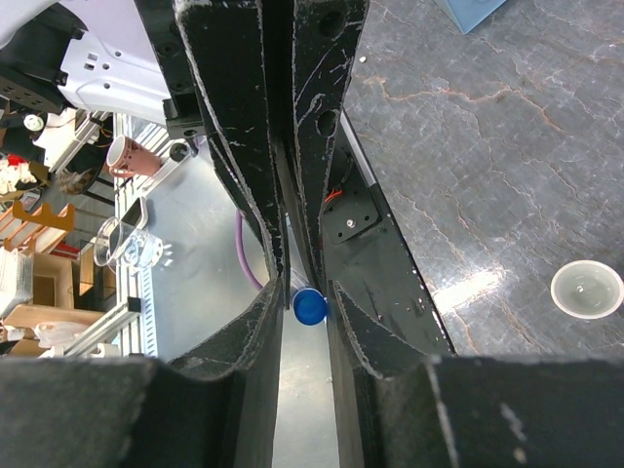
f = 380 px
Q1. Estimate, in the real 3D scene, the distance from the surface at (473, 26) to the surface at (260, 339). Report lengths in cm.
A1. Looks like 49.0 centimeters.

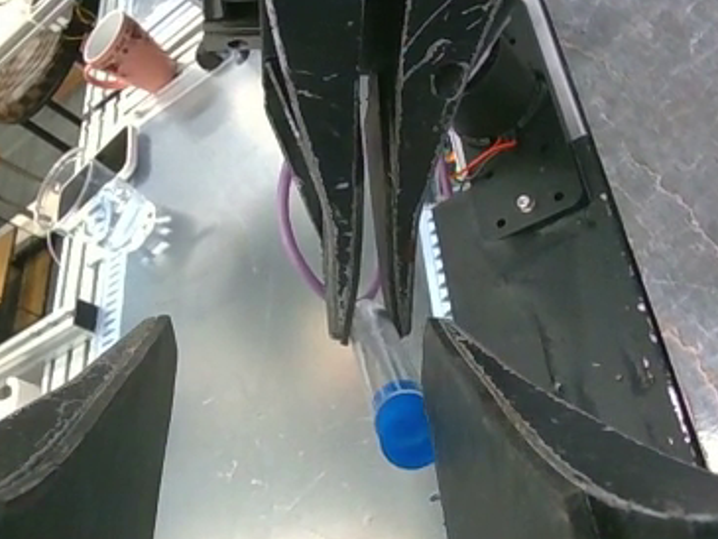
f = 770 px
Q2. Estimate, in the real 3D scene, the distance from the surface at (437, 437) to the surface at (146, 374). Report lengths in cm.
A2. Looks like 5.0 centimeters.

